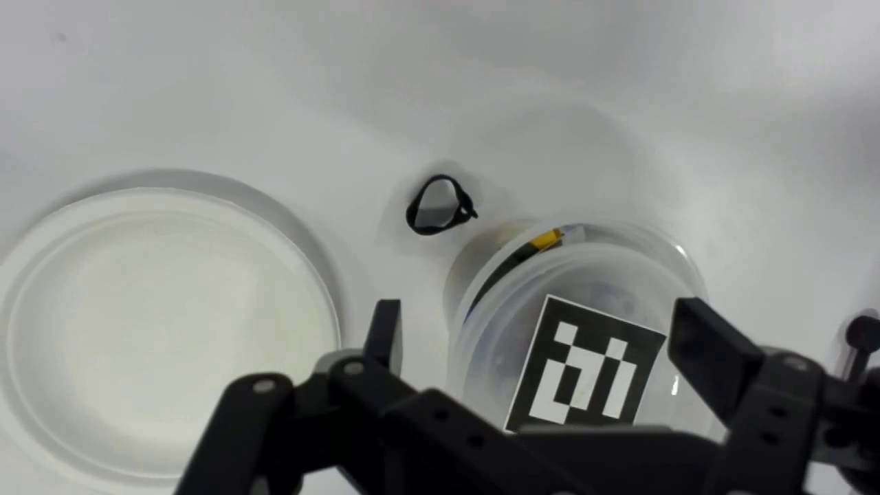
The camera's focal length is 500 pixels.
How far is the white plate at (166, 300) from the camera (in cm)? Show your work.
Physical size ≈ 14.3 cm
Opposite edges: (9, 434), (268, 222)
Size in the image = sqrt((268 - 9)^2 + (434 - 222)^2) = 335 px
Distance = focal length * physical size / size in the image = 500 * 14.3 / 335 = 21.3 cm
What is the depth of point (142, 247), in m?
0.223
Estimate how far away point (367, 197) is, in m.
0.245
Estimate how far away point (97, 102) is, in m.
0.212
